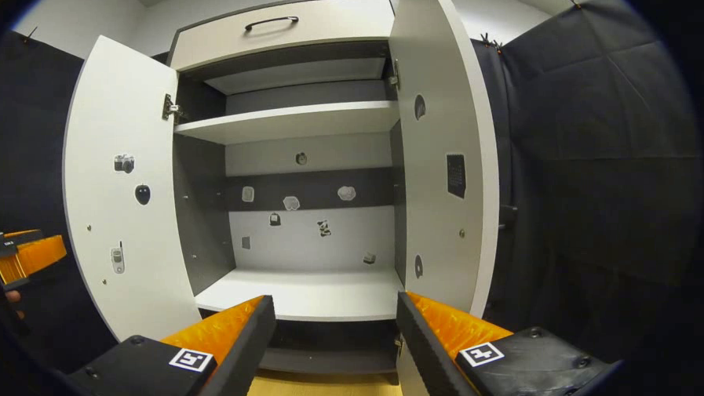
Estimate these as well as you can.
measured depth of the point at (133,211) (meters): 0.29
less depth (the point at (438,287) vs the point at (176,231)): point at (438,287)
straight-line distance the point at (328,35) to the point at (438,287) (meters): 0.48
